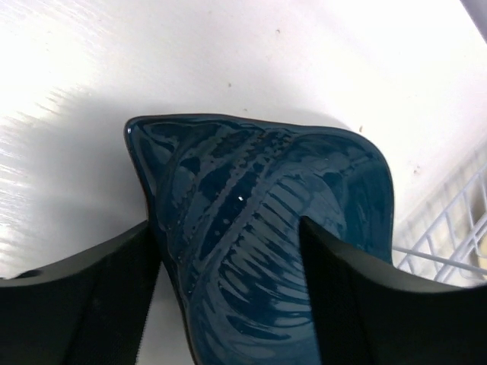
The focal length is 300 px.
- Is the closest approach of the TCP's axis to the glossy dark blue leaf-shaped dish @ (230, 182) within 0.03 m?
- Yes
- How much more must the gripper move forward for its fingers to be level with the glossy dark blue leaf-shaped dish?
- 0.01 m
